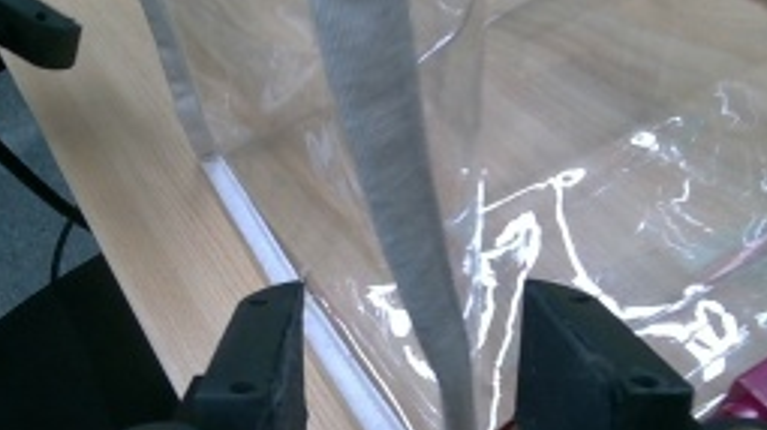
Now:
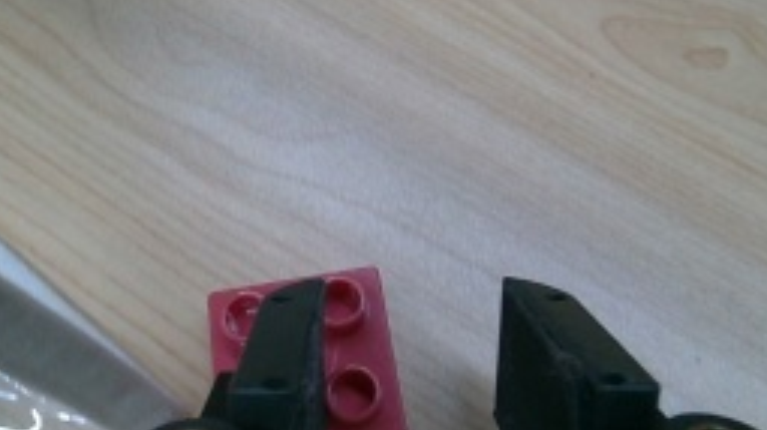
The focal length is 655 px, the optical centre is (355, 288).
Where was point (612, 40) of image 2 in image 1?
out of view
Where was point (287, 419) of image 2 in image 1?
on the gripper
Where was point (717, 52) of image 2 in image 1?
out of view
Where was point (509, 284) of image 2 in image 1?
on the gripper
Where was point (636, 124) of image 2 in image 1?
out of view
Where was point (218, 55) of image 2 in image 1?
out of view
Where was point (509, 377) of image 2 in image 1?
on the gripper
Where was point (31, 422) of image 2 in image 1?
out of view
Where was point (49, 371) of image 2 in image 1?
out of view
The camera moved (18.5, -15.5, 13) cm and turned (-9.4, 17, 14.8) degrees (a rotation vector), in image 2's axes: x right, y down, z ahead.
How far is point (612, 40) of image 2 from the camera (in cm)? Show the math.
Same point in image 1: out of view, so can't triangulate
Estimated depth: about 14.6 cm
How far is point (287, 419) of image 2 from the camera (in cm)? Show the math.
Same point in image 1: it moves with the camera, so can't triangulate
Estimated depth: about 7.1 cm
